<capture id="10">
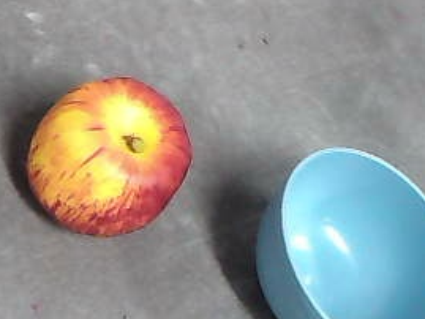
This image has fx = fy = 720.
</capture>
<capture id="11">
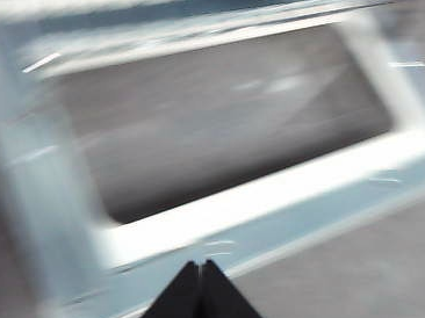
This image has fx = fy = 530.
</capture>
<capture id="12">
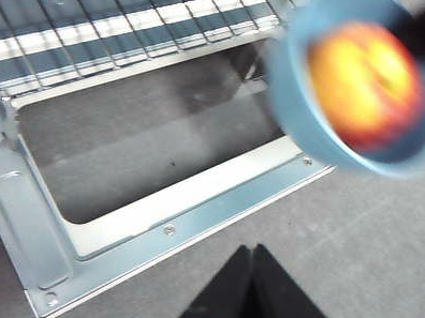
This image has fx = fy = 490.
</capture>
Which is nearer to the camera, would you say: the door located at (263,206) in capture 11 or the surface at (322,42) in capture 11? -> The door located at (263,206) in capture 11
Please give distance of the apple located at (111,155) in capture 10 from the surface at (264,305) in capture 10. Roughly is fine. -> 14 cm
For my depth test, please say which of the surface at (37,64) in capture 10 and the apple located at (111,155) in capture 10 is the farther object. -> The surface at (37,64) in capture 10
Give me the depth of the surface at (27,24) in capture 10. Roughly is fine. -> 40 cm
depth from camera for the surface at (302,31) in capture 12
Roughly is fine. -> 28 cm
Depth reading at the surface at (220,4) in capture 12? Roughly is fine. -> 41 cm
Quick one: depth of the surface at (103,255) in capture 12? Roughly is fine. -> 29 cm
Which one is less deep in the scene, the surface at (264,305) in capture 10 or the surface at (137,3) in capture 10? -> The surface at (264,305) in capture 10
